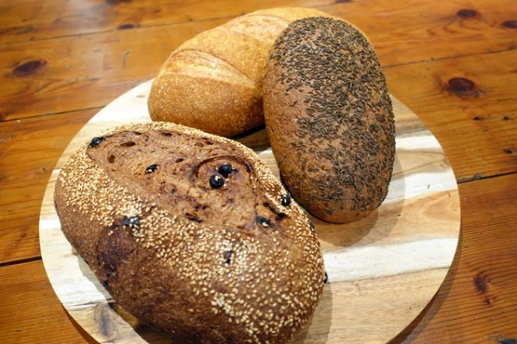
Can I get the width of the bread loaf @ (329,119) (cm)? 11.8 centimetres.
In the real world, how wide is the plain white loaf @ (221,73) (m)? 0.115 metres.
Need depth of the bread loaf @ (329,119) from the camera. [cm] 65.8 centimetres.
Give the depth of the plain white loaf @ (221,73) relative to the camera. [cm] 74.1 centimetres.
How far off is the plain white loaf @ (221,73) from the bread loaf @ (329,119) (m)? 0.144 metres.
